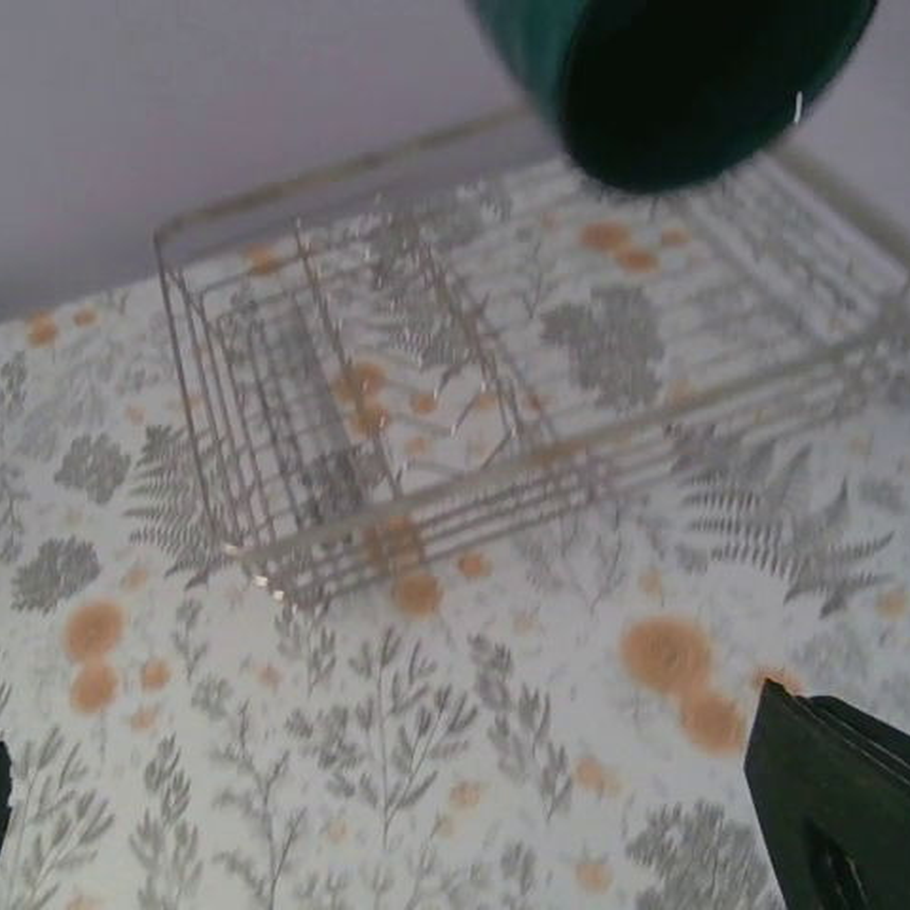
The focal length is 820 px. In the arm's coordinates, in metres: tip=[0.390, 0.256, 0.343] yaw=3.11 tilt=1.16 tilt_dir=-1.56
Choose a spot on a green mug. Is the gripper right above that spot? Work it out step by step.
Green mug: at (670, 76)
Where the gripper would land: below the image
Gap right in the image ≈ 0.079 m
Gap up in the image ≈ 0.205 m
Image right, in the arm's axes = (cos(yaw), sin(yaw)) = (cos(3.11), sin(3.11)) = (-1.000, 0.032)
Image up, in the arm's axes = (-sin(yaw), cos(yaw)) = (-0.032, -1.000)
Move = gap right × image right + gap up × image up = 0.079 × (-1.000, 0.032) + 0.205 × (-0.032, -1.000) = (-0.086, -0.202) m
Goal = tip + move = (0.390, 0.256) + (-0.086, -0.202) = (0.304, 0.054) m
Distance to move = √((-0.086)² + (-0.202)²) = 0.220 m
Lined up (within 0.02 m)? 0.220 ≥ 0.02, so no
